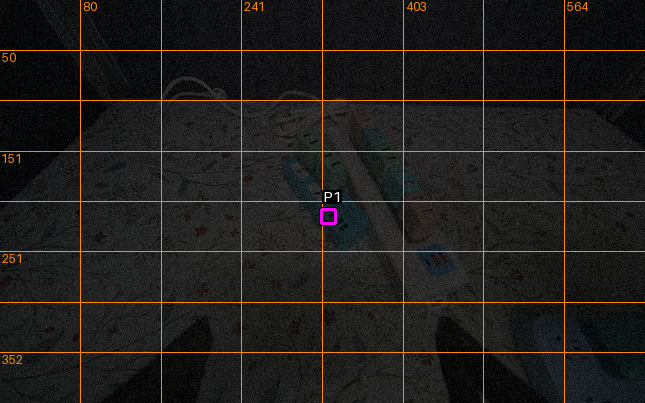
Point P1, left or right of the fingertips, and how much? right by 1.0 cm
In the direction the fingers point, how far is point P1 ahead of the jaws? about 19.2 cm
